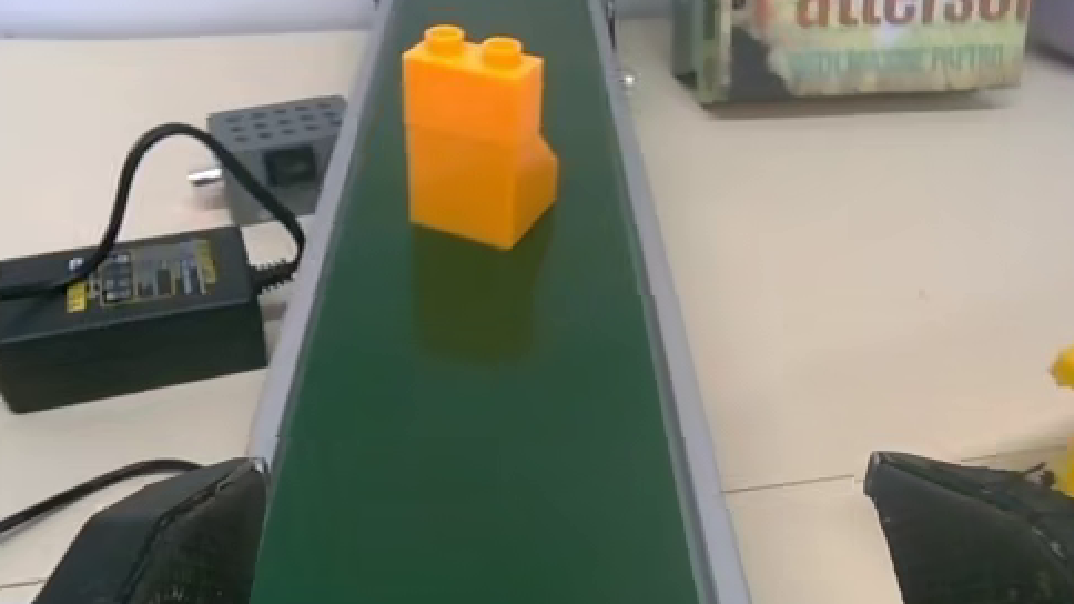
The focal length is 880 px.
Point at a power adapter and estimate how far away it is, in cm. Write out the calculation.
Pixel: (167, 314)
Edge pixels: (107, 259), (133, 392)
Span in the image = sqrt((133 - 107)^2 + (392 - 259)^2) = 136 px
Actual span ≈ 4.8 cm
Depth = focal length * actual span / span in the image = 880 * 4.8 / 136 = 31.1 cm
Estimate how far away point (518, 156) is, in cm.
22.4
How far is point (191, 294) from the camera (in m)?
0.294
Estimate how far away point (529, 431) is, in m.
0.186
